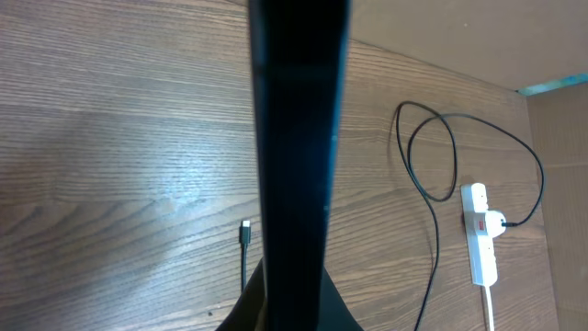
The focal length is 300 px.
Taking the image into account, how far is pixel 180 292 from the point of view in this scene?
31.8 centimetres

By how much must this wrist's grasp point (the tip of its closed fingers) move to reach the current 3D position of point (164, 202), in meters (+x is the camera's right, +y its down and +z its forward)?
(-0.139, 0.006, 0.225)

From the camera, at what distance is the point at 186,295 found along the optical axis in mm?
320

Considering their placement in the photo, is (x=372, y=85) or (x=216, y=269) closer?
(x=216, y=269)

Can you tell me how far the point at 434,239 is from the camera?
55.9 cm

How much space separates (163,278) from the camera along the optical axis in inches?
12.23

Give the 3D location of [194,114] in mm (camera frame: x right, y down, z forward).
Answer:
(-118, -61, 349)

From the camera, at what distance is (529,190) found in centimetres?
80.5

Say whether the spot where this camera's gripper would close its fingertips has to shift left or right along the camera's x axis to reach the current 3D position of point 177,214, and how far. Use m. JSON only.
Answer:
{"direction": "left", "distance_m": 0.127}

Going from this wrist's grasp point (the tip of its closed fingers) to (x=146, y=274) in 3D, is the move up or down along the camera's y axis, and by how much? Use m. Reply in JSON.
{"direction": "down", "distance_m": 0.077}

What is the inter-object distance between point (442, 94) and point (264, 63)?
2.259 feet

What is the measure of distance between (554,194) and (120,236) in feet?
3.365

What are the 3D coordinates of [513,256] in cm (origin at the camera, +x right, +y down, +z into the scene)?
(52.5, 21.8, 71.1)

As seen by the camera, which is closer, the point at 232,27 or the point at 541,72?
the point at 232,27

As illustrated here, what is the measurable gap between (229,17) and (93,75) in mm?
181

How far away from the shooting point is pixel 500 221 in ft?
1.925

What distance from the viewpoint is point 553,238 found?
0.809m

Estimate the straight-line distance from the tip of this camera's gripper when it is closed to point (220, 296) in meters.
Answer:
0.283

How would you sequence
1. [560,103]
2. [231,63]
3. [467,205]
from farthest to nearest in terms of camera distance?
1. [560,103]
2. [467,205]
3. [231,63]

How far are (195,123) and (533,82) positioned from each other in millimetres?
881

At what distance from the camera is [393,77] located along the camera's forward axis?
55.4 cm

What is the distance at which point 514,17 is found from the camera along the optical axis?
481 millimetres

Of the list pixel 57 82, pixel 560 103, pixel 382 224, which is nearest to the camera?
pixel 57 82

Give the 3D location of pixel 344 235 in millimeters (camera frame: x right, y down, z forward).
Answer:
(73, 104, 446)

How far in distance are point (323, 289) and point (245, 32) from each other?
0.394 m

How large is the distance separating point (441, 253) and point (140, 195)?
0.528 meters

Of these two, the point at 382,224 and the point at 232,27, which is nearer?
the point at 232,27
